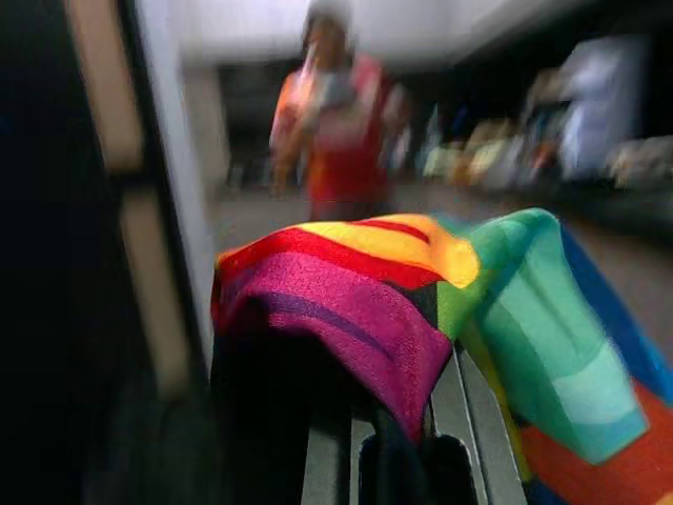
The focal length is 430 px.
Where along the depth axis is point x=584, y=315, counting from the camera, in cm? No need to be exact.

10

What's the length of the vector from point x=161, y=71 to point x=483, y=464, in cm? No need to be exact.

113

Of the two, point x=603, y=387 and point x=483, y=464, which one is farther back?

point x=603, y=387

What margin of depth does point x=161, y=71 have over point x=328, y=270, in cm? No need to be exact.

93

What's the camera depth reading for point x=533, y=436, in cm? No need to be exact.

10

